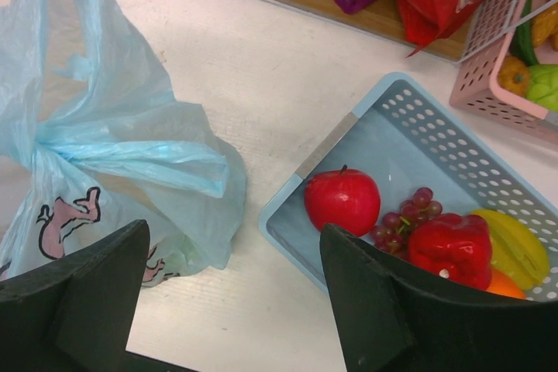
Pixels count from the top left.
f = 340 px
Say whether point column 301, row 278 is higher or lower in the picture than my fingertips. lower
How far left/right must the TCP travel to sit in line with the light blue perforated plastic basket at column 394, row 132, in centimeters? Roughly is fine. 19 to the right
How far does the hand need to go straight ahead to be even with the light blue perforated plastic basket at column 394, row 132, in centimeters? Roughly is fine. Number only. 23
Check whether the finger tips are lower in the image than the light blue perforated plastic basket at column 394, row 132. yes
